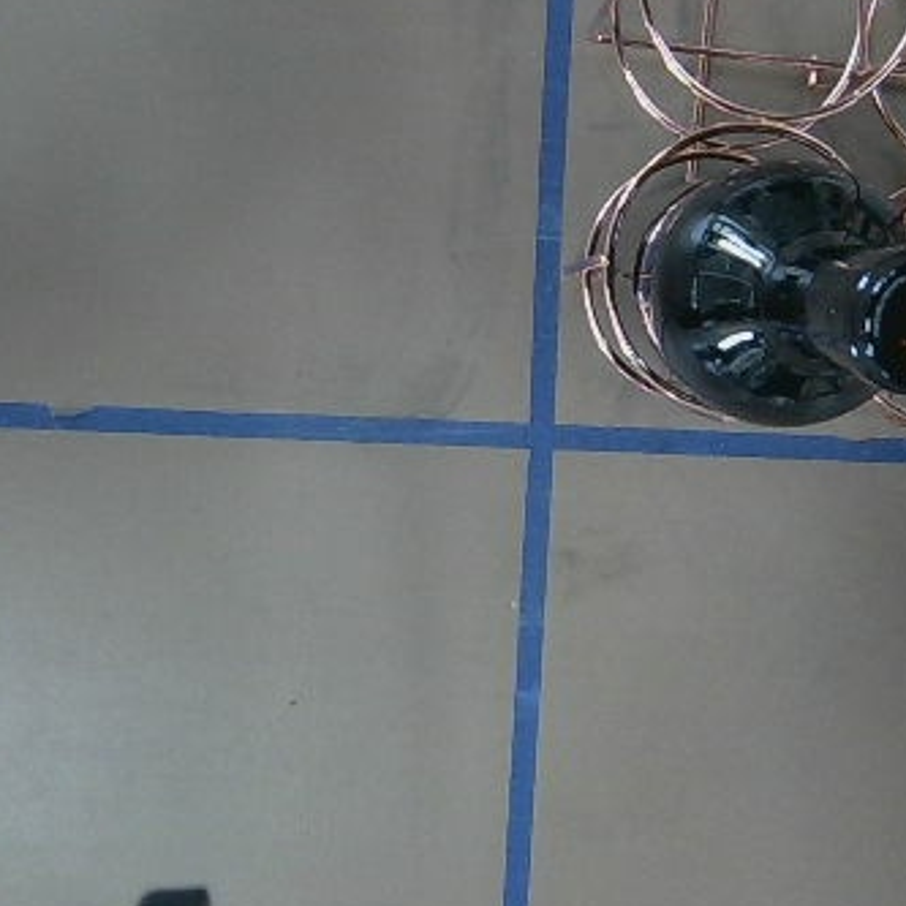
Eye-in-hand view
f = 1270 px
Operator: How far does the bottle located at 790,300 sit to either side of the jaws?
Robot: About 58 millimeters right.
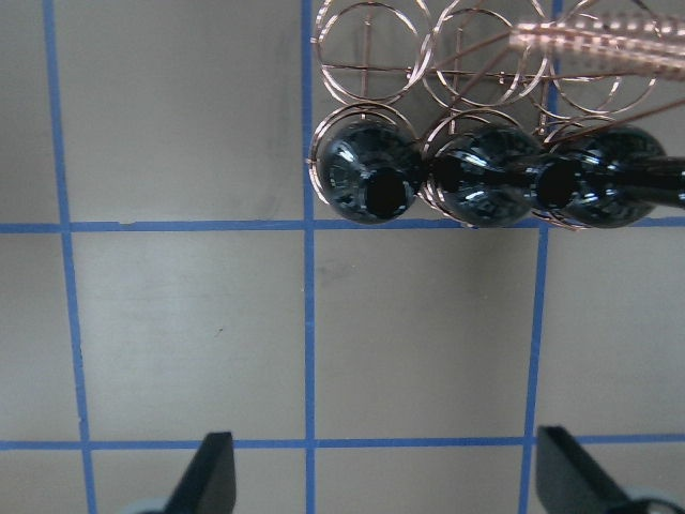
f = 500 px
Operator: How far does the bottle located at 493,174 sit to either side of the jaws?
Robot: About 81 millimeters right.
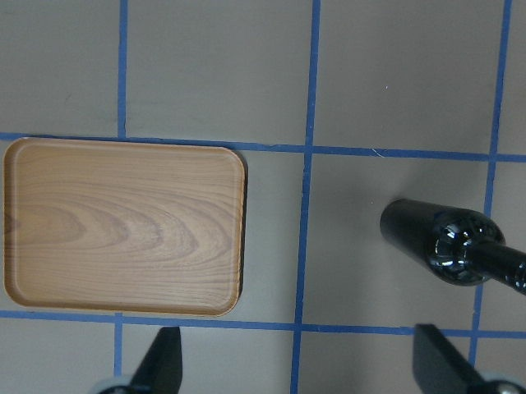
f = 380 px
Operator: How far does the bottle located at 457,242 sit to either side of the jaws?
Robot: About 157 millimeters right.
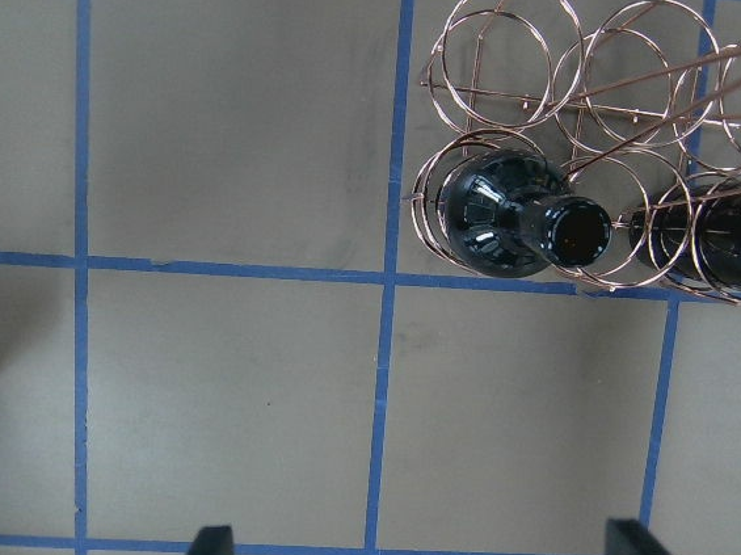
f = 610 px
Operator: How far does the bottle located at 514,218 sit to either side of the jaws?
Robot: About 58 millimeters right.
